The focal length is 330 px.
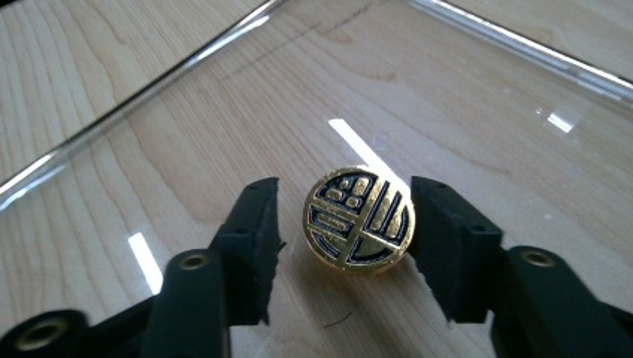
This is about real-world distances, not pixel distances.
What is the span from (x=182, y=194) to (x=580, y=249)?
0.488 feet

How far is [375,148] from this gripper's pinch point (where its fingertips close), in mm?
34

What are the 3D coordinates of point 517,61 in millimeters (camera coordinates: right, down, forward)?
(94, -55, 151)

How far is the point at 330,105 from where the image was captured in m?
0.15

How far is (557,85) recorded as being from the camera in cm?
14.3

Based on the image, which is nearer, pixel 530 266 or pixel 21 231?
pixel 530 266

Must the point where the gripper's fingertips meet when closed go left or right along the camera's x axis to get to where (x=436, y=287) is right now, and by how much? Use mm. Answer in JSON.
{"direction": "right", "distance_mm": 21}

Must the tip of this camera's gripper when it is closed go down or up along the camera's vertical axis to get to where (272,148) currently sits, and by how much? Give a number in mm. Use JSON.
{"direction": "up", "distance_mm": 20}

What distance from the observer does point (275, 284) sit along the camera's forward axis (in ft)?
0.38

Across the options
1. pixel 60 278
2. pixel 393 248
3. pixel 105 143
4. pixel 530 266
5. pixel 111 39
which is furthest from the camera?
pixel 111 39

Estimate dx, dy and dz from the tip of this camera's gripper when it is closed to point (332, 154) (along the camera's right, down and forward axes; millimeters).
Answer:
(-2, -17, 24)

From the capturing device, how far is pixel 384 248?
0.292 feet

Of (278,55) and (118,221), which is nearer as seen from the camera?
(118,221)

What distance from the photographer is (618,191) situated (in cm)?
11.9

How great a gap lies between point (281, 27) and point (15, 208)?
0.15 m

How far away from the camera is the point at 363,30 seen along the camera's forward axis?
0.556 ft

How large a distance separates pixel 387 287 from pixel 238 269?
6.0 centimetres

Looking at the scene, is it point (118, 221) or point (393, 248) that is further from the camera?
point (118, 221)

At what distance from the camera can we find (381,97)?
148 mm

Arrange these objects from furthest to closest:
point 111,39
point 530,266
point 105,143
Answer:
point 111,39 → point 105,143 → point 530,266

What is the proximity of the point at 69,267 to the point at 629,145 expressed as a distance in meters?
0.22

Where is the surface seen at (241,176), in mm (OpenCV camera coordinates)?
(-31, -1, 136)

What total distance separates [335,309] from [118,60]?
17.3 cm

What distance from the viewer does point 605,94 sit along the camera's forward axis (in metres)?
0.14

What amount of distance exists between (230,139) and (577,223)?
0.455 feet

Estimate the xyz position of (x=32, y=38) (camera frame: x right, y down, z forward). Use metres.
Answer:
(-0.170, -0.084, 0.193)

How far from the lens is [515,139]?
0.433 ft
